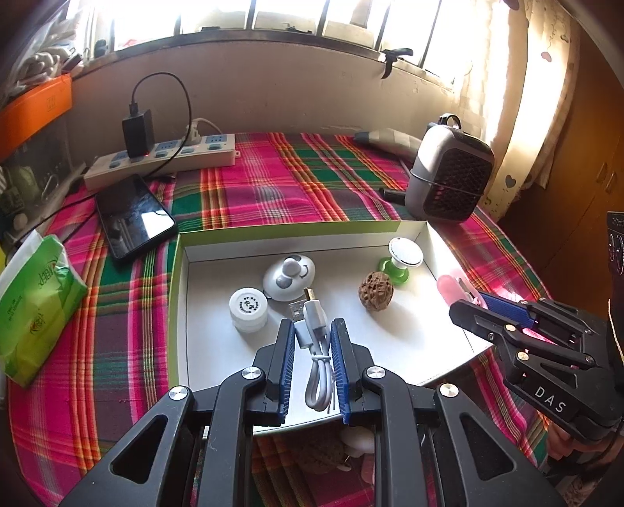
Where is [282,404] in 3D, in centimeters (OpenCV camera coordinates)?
(-1.0, 4.5, 6.8)

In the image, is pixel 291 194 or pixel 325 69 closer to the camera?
pixel 291 194

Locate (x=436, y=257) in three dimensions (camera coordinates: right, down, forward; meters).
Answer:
(0.129, -0.008, 0.226)

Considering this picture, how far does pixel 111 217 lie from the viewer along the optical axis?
199 millimetres

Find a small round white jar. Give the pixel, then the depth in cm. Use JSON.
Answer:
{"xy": [249, 310], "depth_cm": 15.5}

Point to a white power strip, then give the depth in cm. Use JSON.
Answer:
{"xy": [162, 157], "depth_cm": 26.6}

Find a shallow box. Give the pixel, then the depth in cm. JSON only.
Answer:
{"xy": [178, 312], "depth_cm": 14.1}

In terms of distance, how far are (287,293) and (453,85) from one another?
726mm

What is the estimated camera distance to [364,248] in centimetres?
23.8

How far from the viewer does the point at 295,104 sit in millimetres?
418

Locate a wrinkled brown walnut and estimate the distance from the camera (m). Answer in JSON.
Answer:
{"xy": [376, 291], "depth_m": 0.178}

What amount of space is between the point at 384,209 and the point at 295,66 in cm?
34.6

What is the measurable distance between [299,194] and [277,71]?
30.1 centimetres

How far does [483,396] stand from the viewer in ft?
0.50

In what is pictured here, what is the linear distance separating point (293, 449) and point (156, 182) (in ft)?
1.10

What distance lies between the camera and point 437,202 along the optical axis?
0.27 meters

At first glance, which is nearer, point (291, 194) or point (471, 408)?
point (471, 408)

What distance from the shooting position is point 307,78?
379mm

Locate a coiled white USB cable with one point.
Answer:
(318, 351)

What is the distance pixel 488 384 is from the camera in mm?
159

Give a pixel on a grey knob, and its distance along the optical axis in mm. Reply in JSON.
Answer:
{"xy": [289, 277], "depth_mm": 176}

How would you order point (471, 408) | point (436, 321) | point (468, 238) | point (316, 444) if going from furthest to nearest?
point (468, 238) → point (436, 321) → point (316, 444) → point (471, 408)

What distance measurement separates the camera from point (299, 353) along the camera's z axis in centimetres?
16.0
